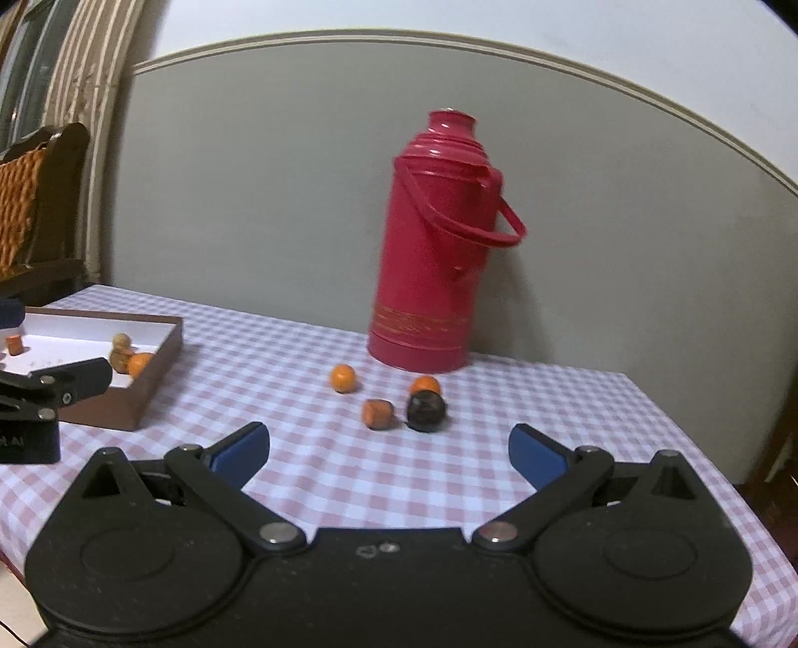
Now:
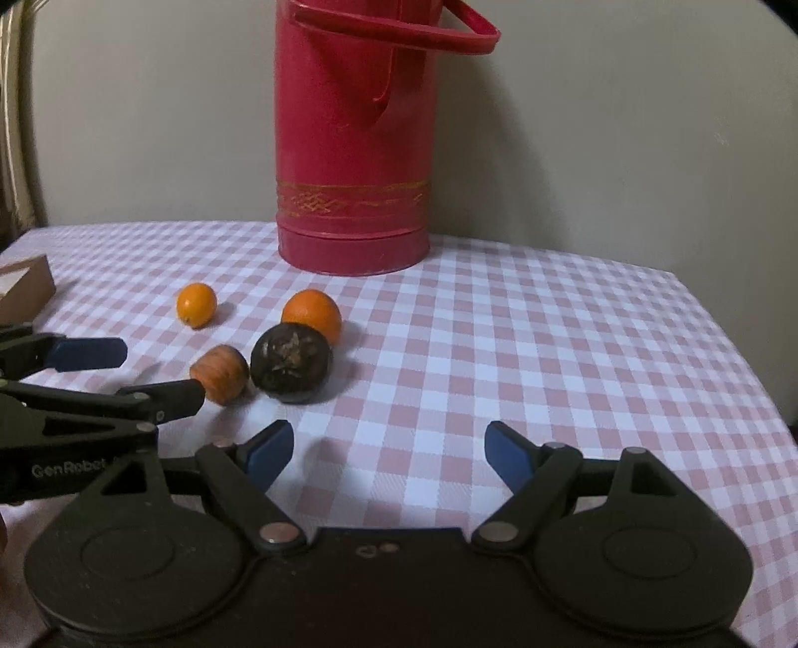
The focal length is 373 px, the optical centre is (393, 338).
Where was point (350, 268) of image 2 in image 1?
[425, 368]
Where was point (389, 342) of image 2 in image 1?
[461, 408]
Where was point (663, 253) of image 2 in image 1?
[617, 361]
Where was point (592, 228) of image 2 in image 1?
[568, 347]
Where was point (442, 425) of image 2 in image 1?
[500, 442]
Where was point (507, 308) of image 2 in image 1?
[519, 394]
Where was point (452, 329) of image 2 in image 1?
[492, 404]
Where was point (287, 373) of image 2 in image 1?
[430, 413]
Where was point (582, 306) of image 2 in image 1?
[563, 394]
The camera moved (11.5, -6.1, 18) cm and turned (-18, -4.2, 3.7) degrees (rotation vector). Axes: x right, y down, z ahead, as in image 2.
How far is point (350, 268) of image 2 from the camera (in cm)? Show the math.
Match in image 1: (425, 368)
Lens distortion: small
Without the rotation = (425, 368) rotated by (18, 4.2, -3.7) degrees = (452, 246)
Parallax in x = 452 - 350 = 102 px
Pixels from centre = 452 - 393 = 59 px
Depth = (focal length * move right - pixels from centre * move ahead) / parallax = (373 * 11.5 - 59 * 18) / 102 = (4289.5 - 1062) / 102 = 3227.5 / 102 = 31.6 cm
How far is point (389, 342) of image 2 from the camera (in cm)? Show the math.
Match in image 1: (461, 408)
Lens distortion: small
Without the rotation = (461, 408) rotated by (18, 4.2, -3.7) degrees = (490, 284)
Parallax in x = 490 - 389 = 101 px
Pixels from centre = 490 - 393 = 97 px
Depth = (focal length * move right - pixels from centre * move ahead) / parallax = (373 * 11.5 - 97 * 18) / 101 = (4289.5 - 1746) / 101 = 2543.5 / 101 = 25.2 cm
